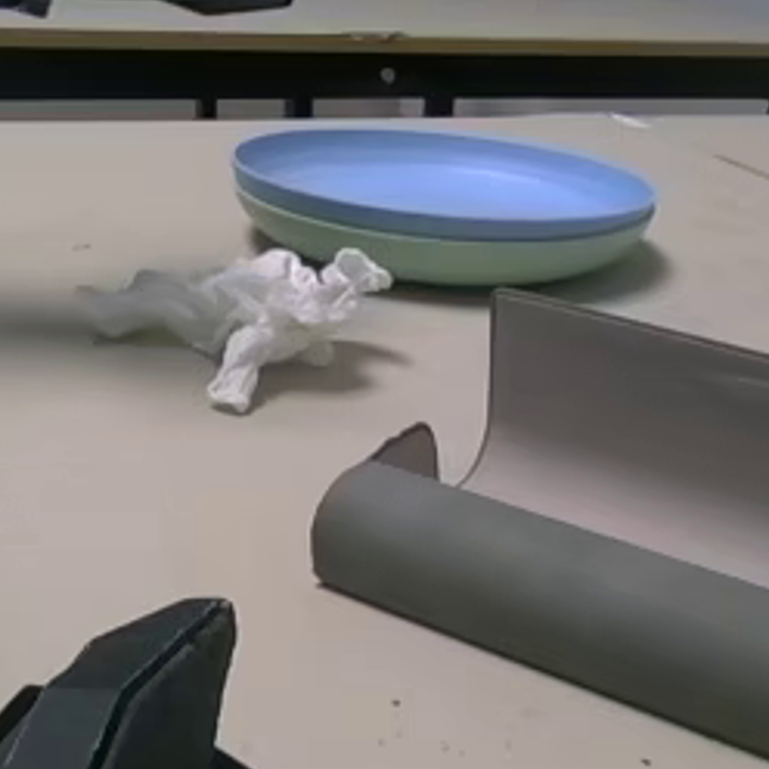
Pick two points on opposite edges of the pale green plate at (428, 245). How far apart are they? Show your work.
True size ≈ 14.5 cm
Edges: (265, 234), (615, 258)
Size in pixels = √((615 − 265)² + (258 − 234)²) = 351 px
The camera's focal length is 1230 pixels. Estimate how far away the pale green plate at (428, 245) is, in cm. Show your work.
Distance = focal length × true size ÷ size in pixels = 1230 × 14.5 ÷ 351 = 50.8 cm
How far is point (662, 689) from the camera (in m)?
0.253
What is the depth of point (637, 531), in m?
0.325
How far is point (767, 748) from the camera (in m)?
0.245
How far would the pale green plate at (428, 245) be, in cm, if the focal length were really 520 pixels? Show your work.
Distance = focal length × true size ÷ size in pixels = 520 × 14.5 ÷ 351 = 21.5 cm
